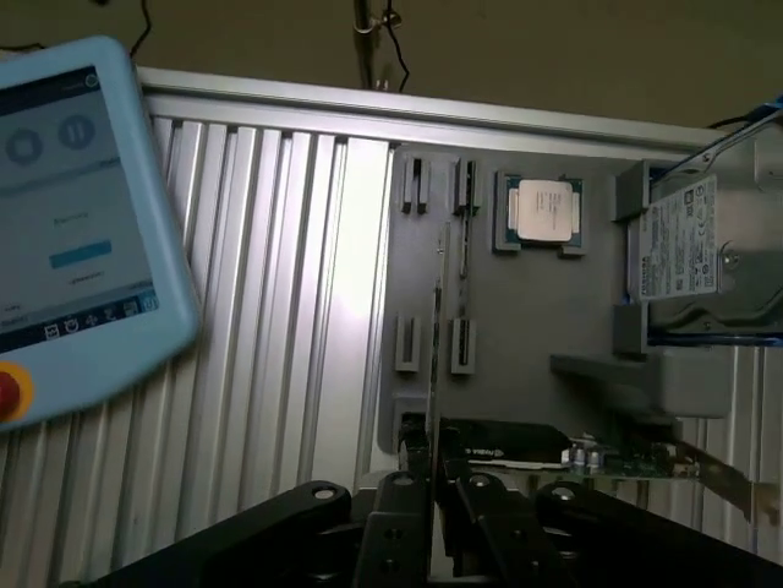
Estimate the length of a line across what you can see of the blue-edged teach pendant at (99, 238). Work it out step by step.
Physical span ~ 22.9 cm
Opposite edges: (99, 36), (99, 401)
Apparent span = 401 - 36 = 365 px
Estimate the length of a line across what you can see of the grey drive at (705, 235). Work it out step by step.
Physical span ~ 10.0 cm
Opposite edges: (705, 150), (705, 335)
Apparent span = 335 - 150 = 185 px
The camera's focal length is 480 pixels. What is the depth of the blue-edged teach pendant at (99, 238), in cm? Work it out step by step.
Depth = focal length * physical span / apparent span = 480 * 22.9 / 365 = 30.1 cm
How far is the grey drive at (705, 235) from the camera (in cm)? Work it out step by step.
Depth = focal length * physical span / apparent span = 480 * 10.0 / 185 = 25.9 cm
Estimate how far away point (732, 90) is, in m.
1.28
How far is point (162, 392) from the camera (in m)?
0.33
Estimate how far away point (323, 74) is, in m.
1.24
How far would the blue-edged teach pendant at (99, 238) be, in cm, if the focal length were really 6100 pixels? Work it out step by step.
Depth = focal length * physical span / apparent span = 6100 * 22.9 / 365 = 382.7 cm
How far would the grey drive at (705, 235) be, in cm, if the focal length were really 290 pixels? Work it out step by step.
Depth = focal length * physical span / apparent span = 290 * 10.0 / 185 = 15.7 cm
